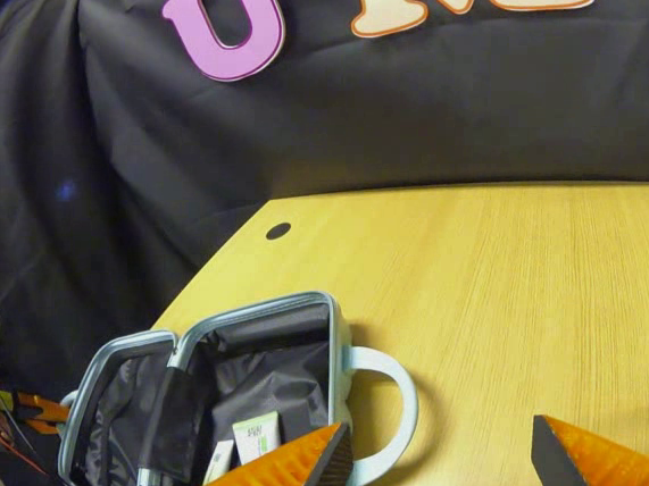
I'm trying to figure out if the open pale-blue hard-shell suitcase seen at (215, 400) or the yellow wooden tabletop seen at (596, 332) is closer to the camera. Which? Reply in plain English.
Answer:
The closer one is the yellow wooden tabletop.
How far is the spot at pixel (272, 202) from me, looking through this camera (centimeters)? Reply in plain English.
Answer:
About 87.3 centimetres.
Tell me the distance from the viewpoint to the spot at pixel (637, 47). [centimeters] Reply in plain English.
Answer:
Looks like 30.7 centimetres.
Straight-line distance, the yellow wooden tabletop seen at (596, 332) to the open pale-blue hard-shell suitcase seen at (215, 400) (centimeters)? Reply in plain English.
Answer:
45.1 centimetres or so.
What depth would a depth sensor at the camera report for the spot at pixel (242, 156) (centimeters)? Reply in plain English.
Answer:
75.4 centimetres.
